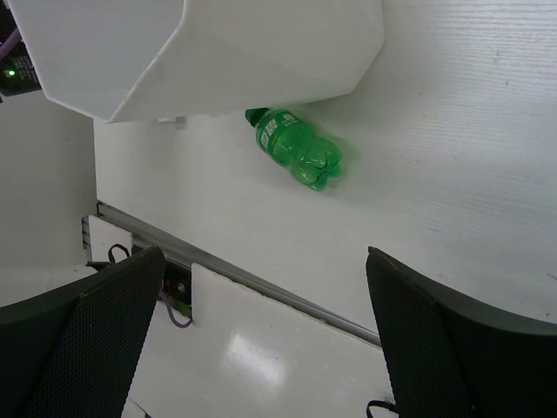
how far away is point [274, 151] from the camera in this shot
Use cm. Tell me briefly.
Point [274, 151] lies at roughly 41.6 centimeters from the camera.
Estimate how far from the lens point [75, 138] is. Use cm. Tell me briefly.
Seen from the camera, point [75, 138] lies at a depth of 82.6 centimeters.
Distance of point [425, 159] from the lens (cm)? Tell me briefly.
Measured from the camera, point [425, 159] is 36.9 centimeters away.
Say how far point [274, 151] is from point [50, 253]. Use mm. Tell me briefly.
Going straight from point [274, 151] to point [50, 253] covers 735 millimeters.
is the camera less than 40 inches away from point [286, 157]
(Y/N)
Y
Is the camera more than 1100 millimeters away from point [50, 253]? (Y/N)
N
